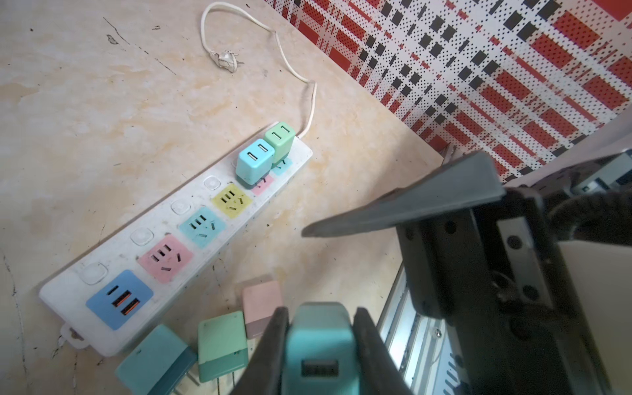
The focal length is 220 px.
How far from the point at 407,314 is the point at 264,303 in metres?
0.21

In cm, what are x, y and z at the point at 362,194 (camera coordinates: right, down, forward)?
(7.6, -0.2, 38.8)

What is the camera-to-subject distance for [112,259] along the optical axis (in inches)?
7.79

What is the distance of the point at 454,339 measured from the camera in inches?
4.87

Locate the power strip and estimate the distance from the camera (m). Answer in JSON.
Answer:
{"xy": [117, 249], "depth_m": 0.202}

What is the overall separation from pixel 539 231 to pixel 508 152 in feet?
1.92

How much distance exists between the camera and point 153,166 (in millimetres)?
279

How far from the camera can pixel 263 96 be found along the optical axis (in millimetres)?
409

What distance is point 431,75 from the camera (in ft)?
1.76

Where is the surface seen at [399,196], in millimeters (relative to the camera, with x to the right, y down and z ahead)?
(32, 0, 88)

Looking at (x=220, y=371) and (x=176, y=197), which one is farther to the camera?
(x=176, y=197)

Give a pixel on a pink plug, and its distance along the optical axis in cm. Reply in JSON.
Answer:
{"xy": [261, 304], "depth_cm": 22.9}

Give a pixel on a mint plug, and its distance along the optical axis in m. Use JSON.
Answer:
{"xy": [280, 138], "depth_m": 0.276}

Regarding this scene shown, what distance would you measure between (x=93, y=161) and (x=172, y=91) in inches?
5.71

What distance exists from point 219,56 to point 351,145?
27.6 centimetres

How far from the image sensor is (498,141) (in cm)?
53.8

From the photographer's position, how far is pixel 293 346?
0.245 feet

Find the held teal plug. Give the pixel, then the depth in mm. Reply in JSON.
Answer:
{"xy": [320, 348], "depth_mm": 74}

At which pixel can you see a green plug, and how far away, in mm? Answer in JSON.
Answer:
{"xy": [222, 345], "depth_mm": 201}

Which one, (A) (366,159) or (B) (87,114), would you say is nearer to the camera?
(B) (87,114)

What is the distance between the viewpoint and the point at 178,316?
8.69 inches

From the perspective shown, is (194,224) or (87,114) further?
(87,114)

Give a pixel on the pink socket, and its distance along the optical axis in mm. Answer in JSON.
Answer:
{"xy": [166, 258], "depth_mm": 214}
